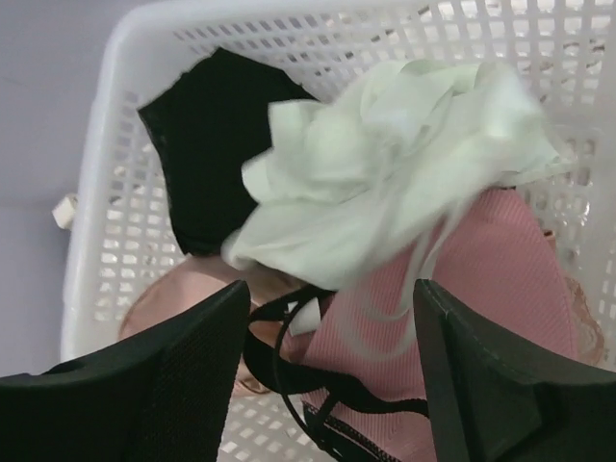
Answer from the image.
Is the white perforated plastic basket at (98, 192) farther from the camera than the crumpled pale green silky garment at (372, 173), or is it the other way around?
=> the white perforated plastic basket
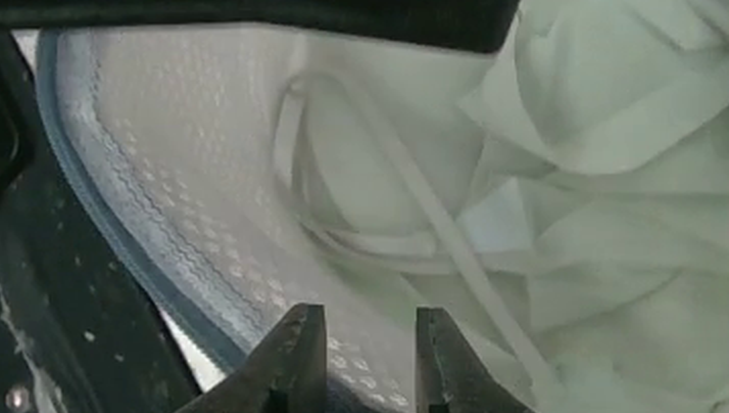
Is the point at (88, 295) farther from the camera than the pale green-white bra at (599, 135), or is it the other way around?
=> the point at (88, 295)
